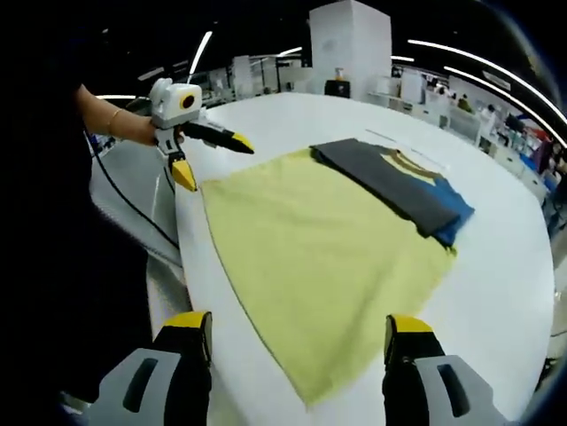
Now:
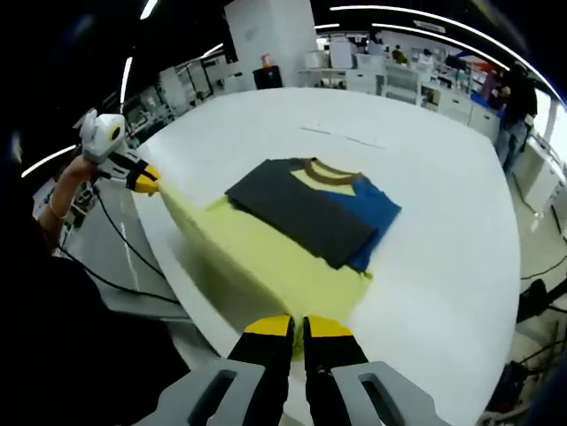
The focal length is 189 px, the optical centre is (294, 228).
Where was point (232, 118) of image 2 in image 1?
[299, 109]
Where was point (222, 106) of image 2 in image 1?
[290, 99]
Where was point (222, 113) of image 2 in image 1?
[289, 104]
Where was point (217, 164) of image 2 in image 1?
[276, 136]
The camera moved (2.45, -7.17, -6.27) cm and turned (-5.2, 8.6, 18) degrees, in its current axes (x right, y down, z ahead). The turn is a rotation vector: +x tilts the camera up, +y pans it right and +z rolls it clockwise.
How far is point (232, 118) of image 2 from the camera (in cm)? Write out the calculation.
Same point in image 1: (299, 109)
Lens distortion: too large to triangulate
Depth by eye ≈ 79.4 cm
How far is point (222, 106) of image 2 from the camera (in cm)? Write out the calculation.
Same point in image 1: (290, 99)
Lens distortion: too large to triangulate
Depth by eye ≈ 108.9 cm
